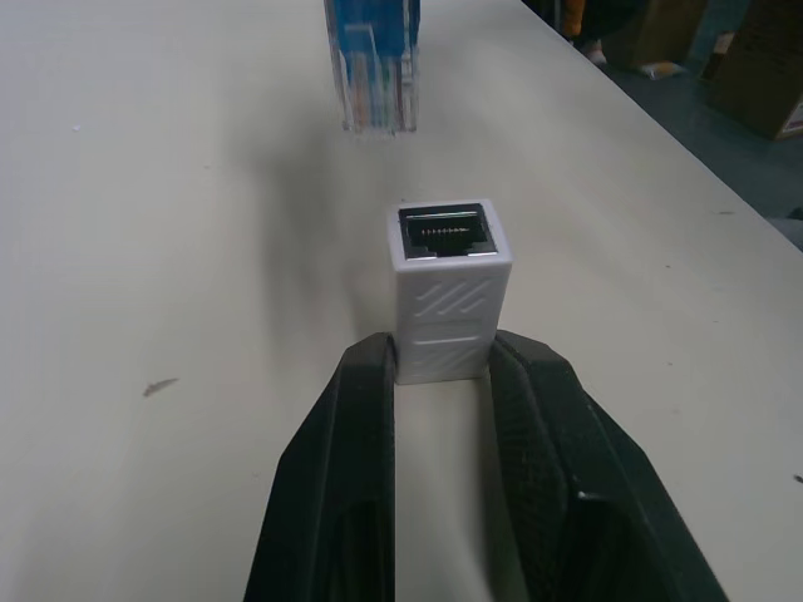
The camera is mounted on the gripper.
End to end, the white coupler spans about 3.6 centimetres.
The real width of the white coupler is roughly 1.9 centimetres.
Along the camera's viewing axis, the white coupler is 8.7 centimetres out.
